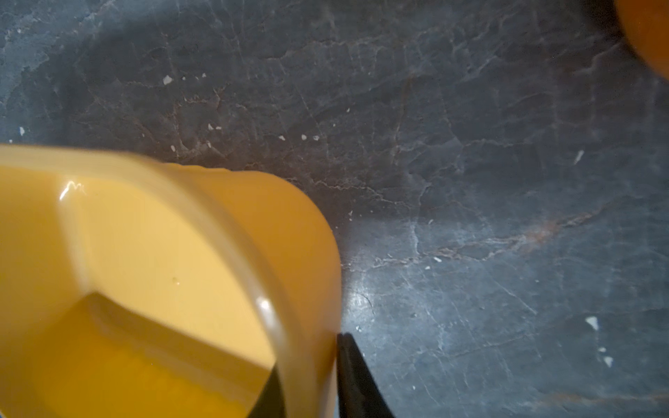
depth reading for pixel (x=321, y=210): 14.4 cm.
pixel (x=434, y=96) range from camera: 11.8 cm.
Euclidean distance pixel (x=321, y=210) to pixel (x=200, y=38): 11.6 cm.
farther item, pixel (x=93, y=77) vs pixel (x=527, y=286): Pixel (x=93, y=77).
